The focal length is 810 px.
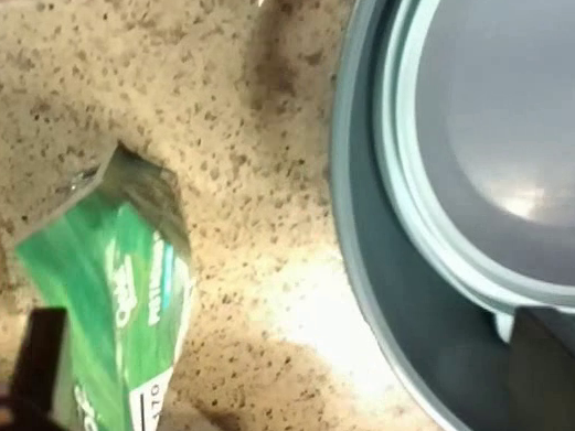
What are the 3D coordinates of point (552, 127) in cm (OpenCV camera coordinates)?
(11.6, -3.9, 39.3)

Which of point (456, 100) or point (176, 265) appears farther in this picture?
point (456, 100)

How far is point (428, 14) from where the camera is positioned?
336 mm

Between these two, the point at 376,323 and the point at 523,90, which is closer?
the point at 376,323

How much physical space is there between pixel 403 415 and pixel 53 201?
0.212m

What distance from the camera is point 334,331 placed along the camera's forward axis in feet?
1.362

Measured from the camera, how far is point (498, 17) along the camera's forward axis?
0.359 meters

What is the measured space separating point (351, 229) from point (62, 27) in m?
0.171

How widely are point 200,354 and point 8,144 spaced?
14.1 centimetres

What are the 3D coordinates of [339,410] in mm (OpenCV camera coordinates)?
(26, 102, 427)

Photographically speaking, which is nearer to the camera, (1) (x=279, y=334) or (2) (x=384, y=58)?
(2) (x=384, y=58)

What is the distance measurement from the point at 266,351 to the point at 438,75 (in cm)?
15.5

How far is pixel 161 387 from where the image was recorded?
0.910 ft

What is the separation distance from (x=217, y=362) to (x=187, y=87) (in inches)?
5.44

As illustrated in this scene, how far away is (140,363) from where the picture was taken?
241 mm

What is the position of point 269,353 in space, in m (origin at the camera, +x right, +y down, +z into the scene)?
(-0.009, 0.070, 0.411)

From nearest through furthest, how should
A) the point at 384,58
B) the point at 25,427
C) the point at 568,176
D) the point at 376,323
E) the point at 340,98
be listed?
the point at 25,427 < the point at 340,98 < the point at 376,323 < the point at 384,58 < the point at 568,176

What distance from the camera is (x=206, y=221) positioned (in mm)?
388

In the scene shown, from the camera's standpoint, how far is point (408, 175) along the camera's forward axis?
350 millimetres

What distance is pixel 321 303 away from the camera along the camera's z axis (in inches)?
16.16

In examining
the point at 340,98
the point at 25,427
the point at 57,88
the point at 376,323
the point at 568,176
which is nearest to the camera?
the point at 25,427

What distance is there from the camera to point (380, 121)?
1.111 ft
